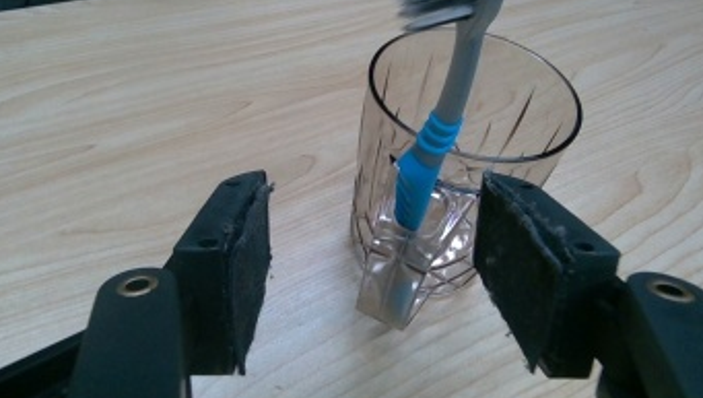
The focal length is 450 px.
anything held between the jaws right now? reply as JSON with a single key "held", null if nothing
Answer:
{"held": null}
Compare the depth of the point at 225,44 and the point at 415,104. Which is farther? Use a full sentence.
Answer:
Of the pair the point at 225,44 and the point at 415,104, the one farther out is the point at 225,44.
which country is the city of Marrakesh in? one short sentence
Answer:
Marrakesh is in Morocco.
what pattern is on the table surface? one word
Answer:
Woodgrain
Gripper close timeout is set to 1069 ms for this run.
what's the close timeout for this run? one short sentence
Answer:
The gripper close timeout is 1069 ms.
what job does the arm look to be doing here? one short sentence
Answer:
It looks to be picking up or placing a toothbrush in a clear glass.
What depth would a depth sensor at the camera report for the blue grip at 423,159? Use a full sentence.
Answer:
Relative to the camera, the blue grip at 423,159 sits at a depth of 11.4 cm.
